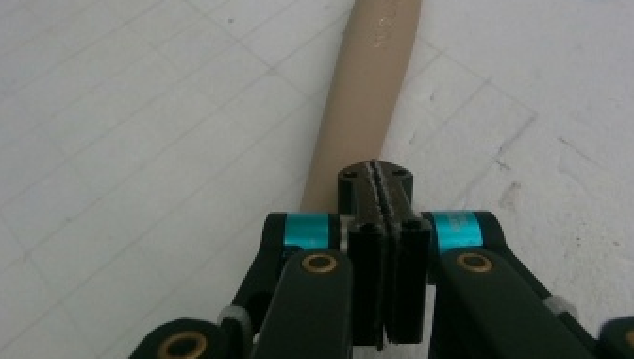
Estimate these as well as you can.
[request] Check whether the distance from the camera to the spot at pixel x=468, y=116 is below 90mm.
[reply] No.
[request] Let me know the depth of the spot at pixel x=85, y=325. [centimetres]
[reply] Approximately 11cm.
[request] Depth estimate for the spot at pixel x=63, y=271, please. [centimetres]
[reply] Around 12cm.
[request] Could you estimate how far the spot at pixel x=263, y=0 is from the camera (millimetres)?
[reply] It's roughly 164mm from the lens.
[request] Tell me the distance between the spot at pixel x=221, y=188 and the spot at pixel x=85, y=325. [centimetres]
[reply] That's roughly 5cm.
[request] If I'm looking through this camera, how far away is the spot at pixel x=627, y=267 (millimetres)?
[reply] Looks like 111mm.
